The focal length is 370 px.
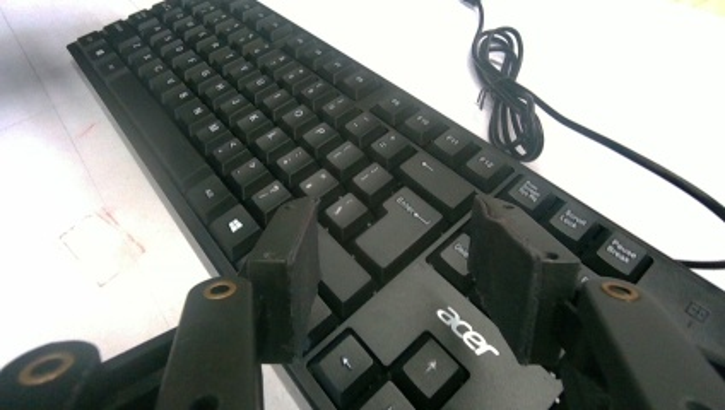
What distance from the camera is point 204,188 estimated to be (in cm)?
16.6

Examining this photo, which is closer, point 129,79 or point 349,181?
point 349,181

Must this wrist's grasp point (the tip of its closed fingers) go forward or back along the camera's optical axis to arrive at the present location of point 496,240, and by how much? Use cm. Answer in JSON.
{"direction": "back", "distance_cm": 2.6}

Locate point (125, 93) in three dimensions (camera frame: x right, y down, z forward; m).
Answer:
(-0.139, -0.067, 0.218)

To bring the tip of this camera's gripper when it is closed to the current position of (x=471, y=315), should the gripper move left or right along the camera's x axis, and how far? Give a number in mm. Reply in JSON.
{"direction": "right", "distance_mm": 29}

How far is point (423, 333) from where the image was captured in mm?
125

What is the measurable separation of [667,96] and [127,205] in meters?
0.306

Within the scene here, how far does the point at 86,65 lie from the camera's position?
0.804 feet

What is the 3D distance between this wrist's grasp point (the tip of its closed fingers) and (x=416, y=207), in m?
0.040

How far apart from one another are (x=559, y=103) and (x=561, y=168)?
52 millimetres

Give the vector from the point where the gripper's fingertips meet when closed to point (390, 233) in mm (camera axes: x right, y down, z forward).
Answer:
(2, 2, 32)

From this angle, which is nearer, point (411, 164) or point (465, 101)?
point (411, 164)

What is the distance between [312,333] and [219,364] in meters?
0.075

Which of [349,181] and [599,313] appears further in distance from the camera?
[349,181]

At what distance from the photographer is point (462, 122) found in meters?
0.210

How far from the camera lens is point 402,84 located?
0.233m

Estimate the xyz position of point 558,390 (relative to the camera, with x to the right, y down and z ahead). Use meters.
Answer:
(0.060, 0.056, 0.111)

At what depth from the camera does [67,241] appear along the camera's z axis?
17.8 centimetres

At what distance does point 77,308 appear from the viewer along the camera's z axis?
0.157m

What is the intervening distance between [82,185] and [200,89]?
0.082 m

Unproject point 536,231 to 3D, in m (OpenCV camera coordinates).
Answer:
(0.039, 0.006, 0.082)

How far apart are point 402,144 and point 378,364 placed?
3.72 inches

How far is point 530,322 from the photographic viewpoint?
0.074 meters

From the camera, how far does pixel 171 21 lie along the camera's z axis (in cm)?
26.2

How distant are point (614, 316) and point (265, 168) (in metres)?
0.150

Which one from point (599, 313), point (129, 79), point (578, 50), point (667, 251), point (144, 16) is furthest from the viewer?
point (144, 16)

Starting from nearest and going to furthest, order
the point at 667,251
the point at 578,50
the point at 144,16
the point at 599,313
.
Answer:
the point at 599,313
the point at 667,251
the point at 578,50
the point at 144,16
